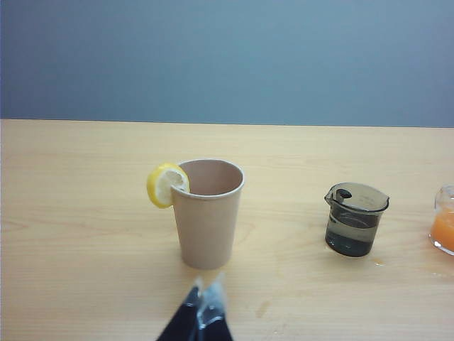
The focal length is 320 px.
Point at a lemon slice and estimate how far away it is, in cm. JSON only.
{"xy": [164, 185], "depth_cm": 27.9}
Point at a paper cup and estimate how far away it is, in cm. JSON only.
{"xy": [207, 213], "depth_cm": 28.1}
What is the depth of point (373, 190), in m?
0.357
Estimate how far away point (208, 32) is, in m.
0.639
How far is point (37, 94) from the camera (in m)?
0.684
